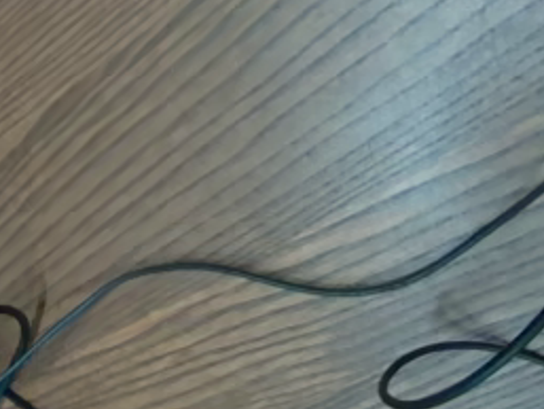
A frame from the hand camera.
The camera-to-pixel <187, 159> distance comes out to 0.332 m.
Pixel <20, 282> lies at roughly 0.392 m from the camera.
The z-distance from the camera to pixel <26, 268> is 0.388 m.
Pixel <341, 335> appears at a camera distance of 0.319 m.
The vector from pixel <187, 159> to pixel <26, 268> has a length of 0.125 m.
